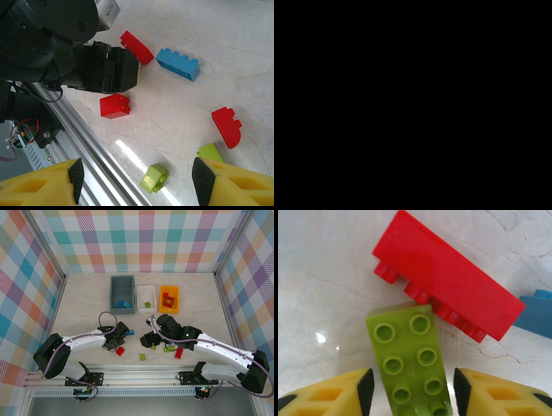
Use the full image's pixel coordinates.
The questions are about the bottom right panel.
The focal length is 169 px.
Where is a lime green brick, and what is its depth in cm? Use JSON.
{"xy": [409, 360], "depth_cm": 8.2}
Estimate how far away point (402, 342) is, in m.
0.08
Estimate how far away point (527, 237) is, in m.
0.10
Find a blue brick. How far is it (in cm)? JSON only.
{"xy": [537, 317], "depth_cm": 8.7}
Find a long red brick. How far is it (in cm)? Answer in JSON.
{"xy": [449, 292], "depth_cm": 6.8}
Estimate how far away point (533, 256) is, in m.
0.10
